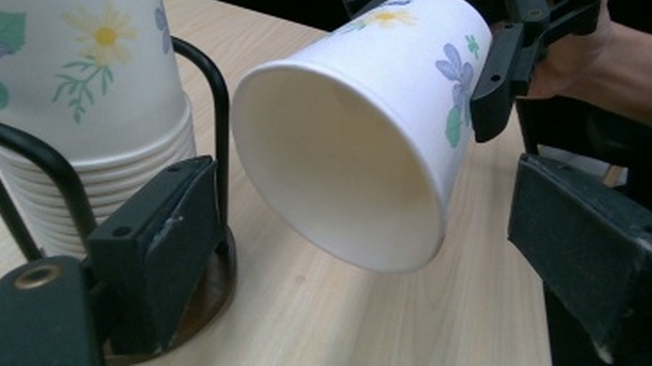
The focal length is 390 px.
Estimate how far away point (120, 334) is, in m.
0.07
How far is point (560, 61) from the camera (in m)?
0.23
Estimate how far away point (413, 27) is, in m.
0.11
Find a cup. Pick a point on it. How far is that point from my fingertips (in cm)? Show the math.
Where the fingertips would meet: at (360, 177), depth: about 11.4 cm
Cup: at (383, 86), depth: about 8.6 cm
Forward = object depth - fingertip depth = 8.6 - 11.4 = -2.8 cm
Right of the fingertips: about 0.3 cm
Down from the fingertips: about -2.2 cm
Distance = sqrt(forward^2 + right^2 + down^2) = sqrt((-2.8)^2 + 0.3^2 + (-2.2)^2) = 3.6 cm
